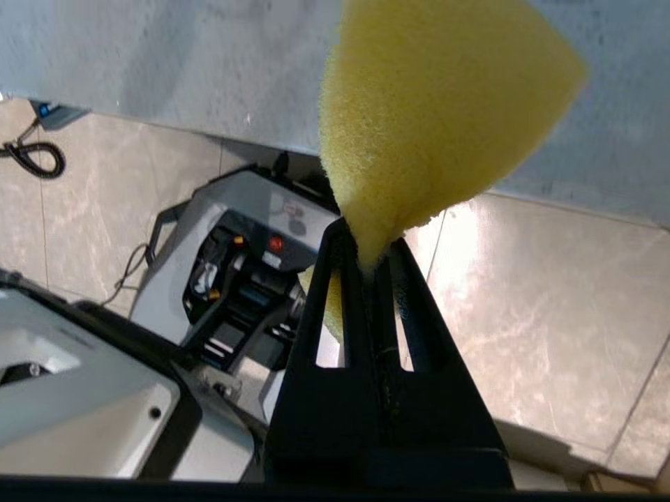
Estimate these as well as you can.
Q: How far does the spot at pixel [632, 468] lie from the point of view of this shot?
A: 119 cm
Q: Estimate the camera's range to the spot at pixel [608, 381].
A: 115 cm
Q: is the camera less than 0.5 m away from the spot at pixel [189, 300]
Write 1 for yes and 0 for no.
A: 0
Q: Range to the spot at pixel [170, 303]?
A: 112 cm
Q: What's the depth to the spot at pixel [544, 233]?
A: 110 cm
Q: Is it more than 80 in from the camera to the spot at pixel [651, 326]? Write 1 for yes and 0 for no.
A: 0
